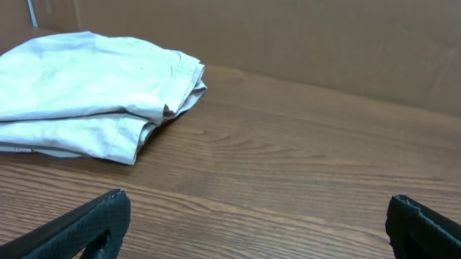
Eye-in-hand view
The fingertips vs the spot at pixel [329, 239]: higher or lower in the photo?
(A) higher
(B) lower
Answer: A
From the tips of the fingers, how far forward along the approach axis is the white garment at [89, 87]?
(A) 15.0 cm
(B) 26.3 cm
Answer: B
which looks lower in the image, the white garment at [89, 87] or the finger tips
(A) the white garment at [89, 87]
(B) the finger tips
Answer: B
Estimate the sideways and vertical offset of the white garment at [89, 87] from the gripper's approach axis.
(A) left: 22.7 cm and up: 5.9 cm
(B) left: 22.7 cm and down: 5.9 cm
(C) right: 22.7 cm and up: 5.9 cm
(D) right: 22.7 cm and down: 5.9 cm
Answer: B
